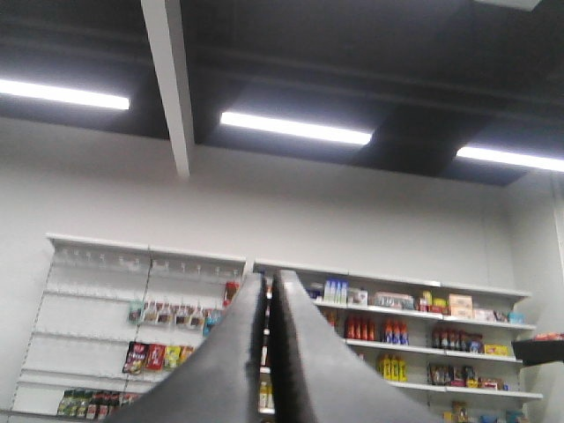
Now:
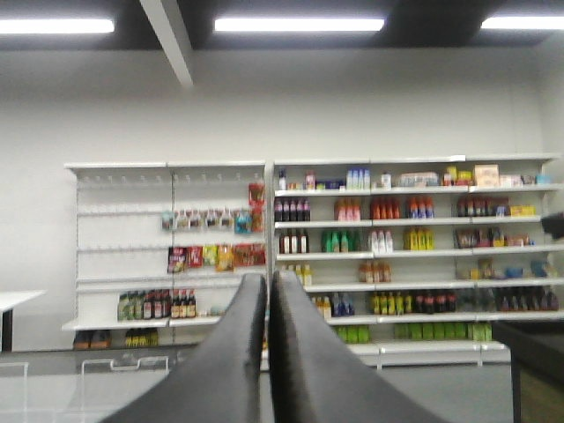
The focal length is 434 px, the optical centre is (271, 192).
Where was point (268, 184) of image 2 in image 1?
hidden
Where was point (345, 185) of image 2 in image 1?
[322, 296]
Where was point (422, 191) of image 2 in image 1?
[397, 313]
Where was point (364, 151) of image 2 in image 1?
[344, 264]
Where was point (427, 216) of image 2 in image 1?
[401, 342]
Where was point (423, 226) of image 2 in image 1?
[397, 353]
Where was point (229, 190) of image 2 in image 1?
[205, 286]
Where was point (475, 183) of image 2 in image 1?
[449, 312]
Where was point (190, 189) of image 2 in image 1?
[167, 278]
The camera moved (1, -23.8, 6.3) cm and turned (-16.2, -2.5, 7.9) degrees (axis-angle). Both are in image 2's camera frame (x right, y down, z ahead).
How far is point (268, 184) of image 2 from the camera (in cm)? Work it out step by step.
Same point in image 1: hidden, so can't triangulate
Depth ≈ 431.3 cm
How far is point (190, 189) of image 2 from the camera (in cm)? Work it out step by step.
Same point in image 1: (167, 278)
Lens distortion: small
Corrected for the turn = (167, 278) rotated by (16.2, 2.5, -7.9) degrees = (193, 166)
Shift in y = 166 − 189 = -23 px
Pixels from centre = 166 − 192 = -26 px
Depth = (focal length × move down − pixels from centre × move ahead) ÷ shift = (434 × (-23.8) − (-26) × 6.3) ÷ (-23) = (-10329.2 − (-163.8)) ÷ (-23) = -10165.4 ÷ (-23) = 442.0 cm
